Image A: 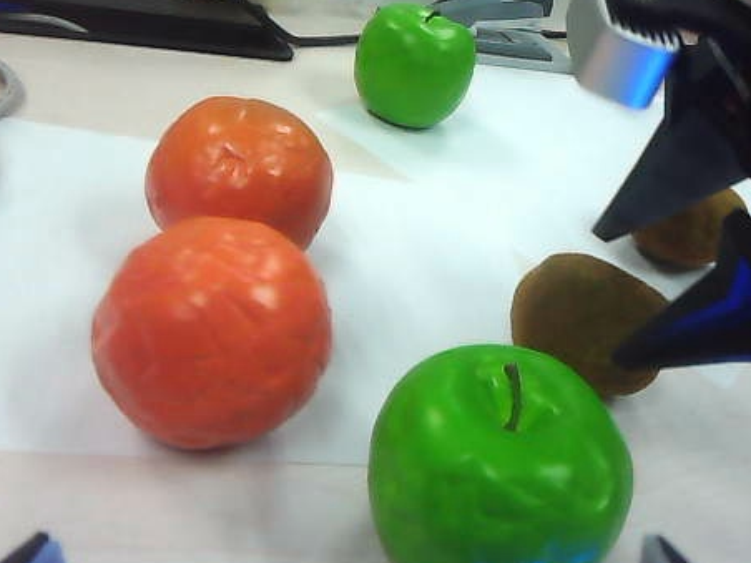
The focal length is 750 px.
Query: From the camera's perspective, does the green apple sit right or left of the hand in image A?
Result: right
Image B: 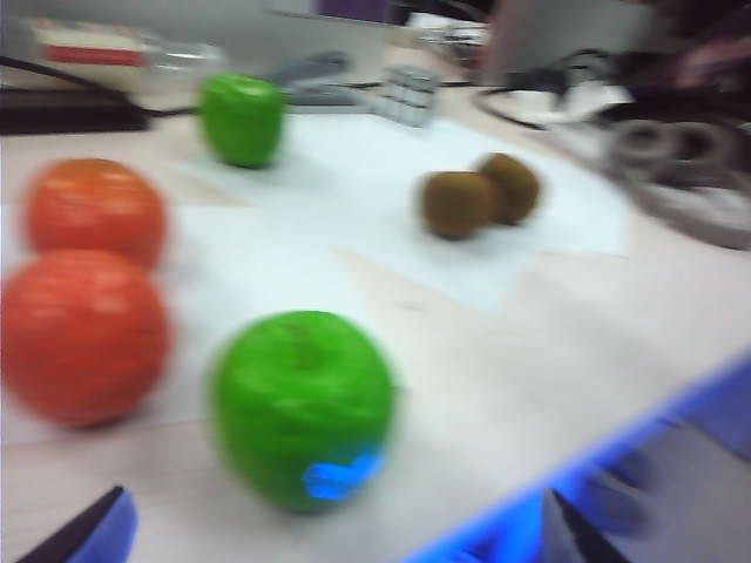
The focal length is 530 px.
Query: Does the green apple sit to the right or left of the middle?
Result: left
